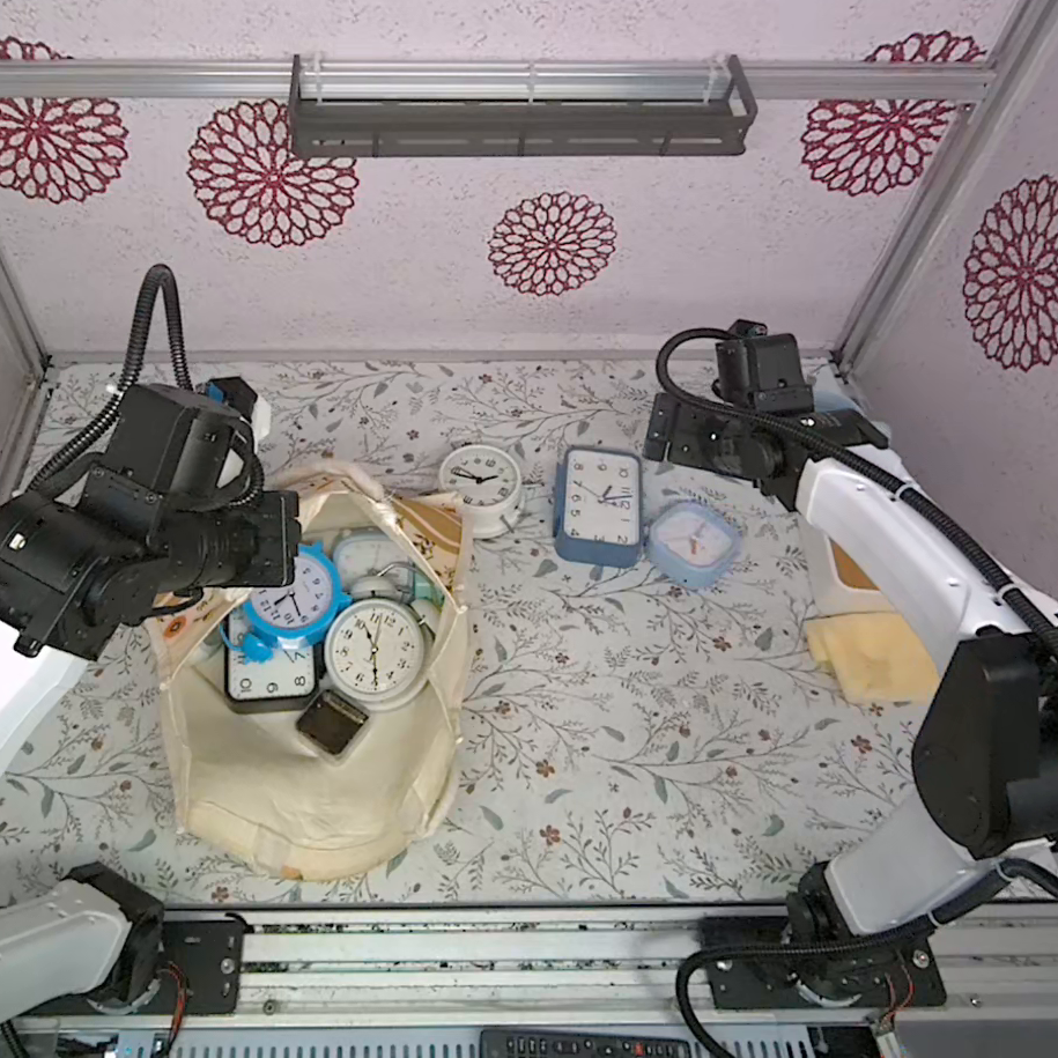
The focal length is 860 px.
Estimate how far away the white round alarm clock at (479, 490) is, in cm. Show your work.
Actual span: about 11.4 cm
Edge pixels: (479, 444), (479, 535)
Apparent span = 535 - 444 = 91 px
Depth = focal length * actual span / apparent span = 860 * 11.4 / 91 = 107.7 cm
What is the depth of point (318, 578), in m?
0.91
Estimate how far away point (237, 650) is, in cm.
88.8
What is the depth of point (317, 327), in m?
1.24
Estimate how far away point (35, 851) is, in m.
0.82
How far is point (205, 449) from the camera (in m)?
0.50
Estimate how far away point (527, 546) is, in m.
1.03
